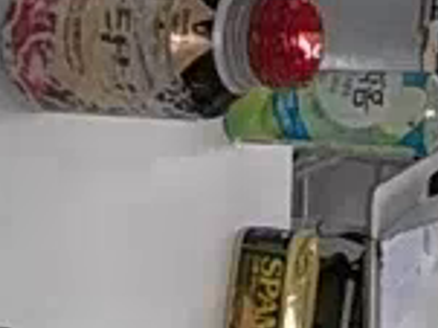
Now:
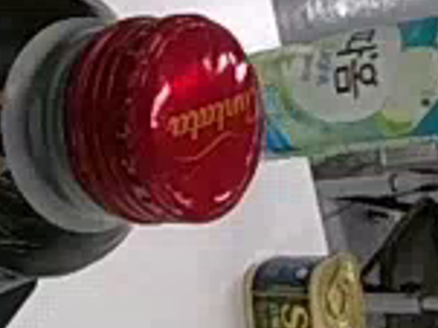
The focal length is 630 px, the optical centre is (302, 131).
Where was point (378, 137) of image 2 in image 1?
[371, 142]
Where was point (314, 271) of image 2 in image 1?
[293, 236]
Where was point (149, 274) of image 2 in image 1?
[189, 203]
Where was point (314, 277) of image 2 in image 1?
[293, 240]
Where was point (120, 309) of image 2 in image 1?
[169, 219]
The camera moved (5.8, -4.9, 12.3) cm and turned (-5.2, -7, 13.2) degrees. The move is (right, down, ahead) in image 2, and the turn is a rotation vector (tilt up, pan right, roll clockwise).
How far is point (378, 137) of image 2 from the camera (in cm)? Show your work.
Match in image 1: (371, 142)
Lens distortion: small
Without the rotation = (371, 142) rotated by (5.2, 7, -13.2) degrees = (444, 59)
Disparity in y = 59 - 137 = -78 px
Pixels from centre = 59 - 131 = -72 px
Depth = (focal length · move down - pixels from centre · move ahead) / disparity = (630 · (-4.9) - (-72) · 12.3) / (-78) = (-3087 - (-885.6)) / (-78) = -2201.4 / (-78) = 28.2 cm
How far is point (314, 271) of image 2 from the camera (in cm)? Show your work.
Match in image 1: (293, 236)
Lens distortion: small
Without the rotation = (293, 236) rotated by (5.2, 7, -13.2) degrees = (387, 169)
Disparity in y = 169 - 271 = -102 px
Pixels from centre = 169 - 131 = 38 px
Depth = (focal length · move down - pixels from centre · move ahead) / disparity = (630 · (-4.9) - 38 · 12.3) / (-102) = (-3087 - 467.4) / (-102) = -3554.4 / (-102) = 34.8 cm
